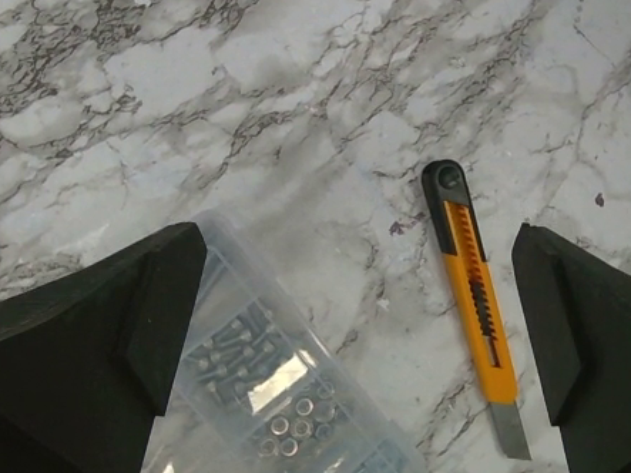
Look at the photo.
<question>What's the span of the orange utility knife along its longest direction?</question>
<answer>0.201 m.</answer>
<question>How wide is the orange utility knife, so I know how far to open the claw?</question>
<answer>0.022 m.</answer>
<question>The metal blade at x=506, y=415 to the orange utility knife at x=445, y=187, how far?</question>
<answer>0.154 m.</answer>
